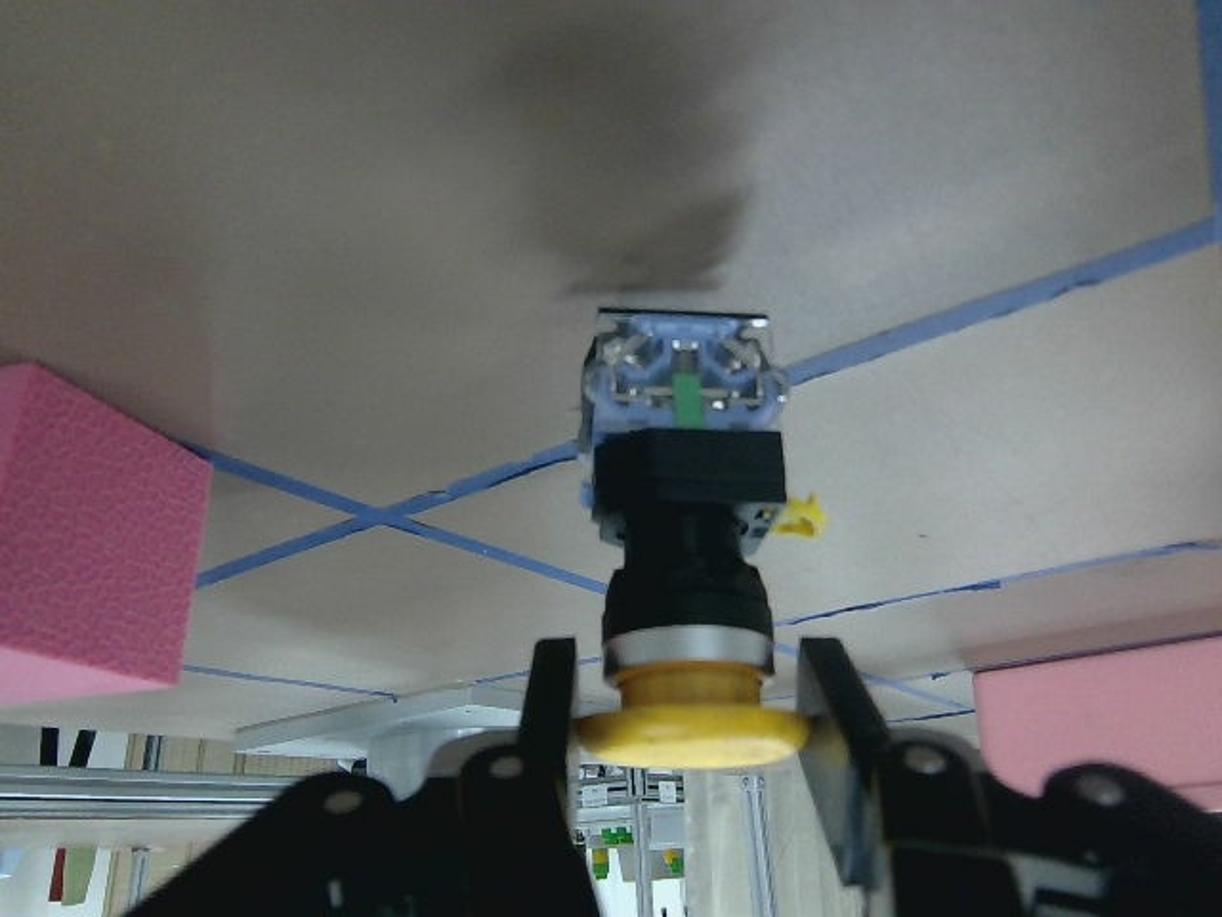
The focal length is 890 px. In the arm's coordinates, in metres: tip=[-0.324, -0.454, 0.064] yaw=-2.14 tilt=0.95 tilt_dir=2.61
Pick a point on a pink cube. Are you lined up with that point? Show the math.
Pink cube: at (104, 501)
Where the gripper would land if lowered straight down: (662, 317)
Offset right in the picture ≈ -0.127 m
Offset up in the picture ≈ -0.023 m
Picture right, in the arm's axes = (cos(yaw), sin(yaw)) = (cos(-2.14), sin(-2.14)) = (-0.539, -0.842)
Picture up, in the arm's axes = (-sin(yaw), cos(yaw)) = (0.842, -0.539)
Move = offset right × picture right + offset up × picture up = -0.127 × (-0.539, -0.842) + (-0.023) × (0.842, -0.539) = (0.049, 0.119) m
Target = tip + move = (-0.324, -0.454) + (0.049, 0.119) = (-0.275, -0.335) m
Length of the move = √(0.049² + 0.119²) = 0.129 m
Lined up (within 0.02 m)? 0.129 ≥ 0.02, so no
